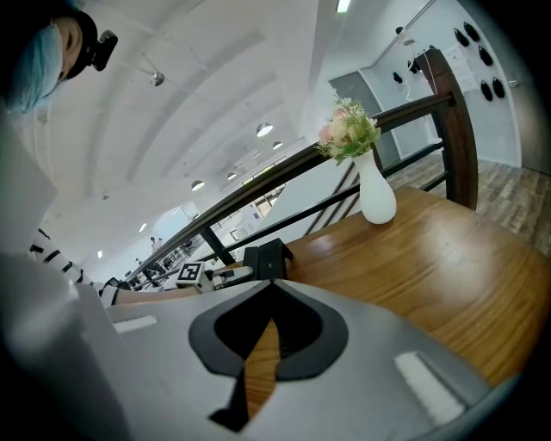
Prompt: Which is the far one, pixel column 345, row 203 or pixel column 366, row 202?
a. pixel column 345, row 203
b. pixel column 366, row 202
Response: a

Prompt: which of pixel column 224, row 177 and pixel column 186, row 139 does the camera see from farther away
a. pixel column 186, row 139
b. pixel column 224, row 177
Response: b

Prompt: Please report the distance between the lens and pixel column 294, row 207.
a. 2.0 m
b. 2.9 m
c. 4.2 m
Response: a

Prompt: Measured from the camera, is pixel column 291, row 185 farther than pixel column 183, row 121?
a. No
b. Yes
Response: a

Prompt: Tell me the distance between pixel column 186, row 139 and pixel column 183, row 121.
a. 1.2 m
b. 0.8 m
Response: b

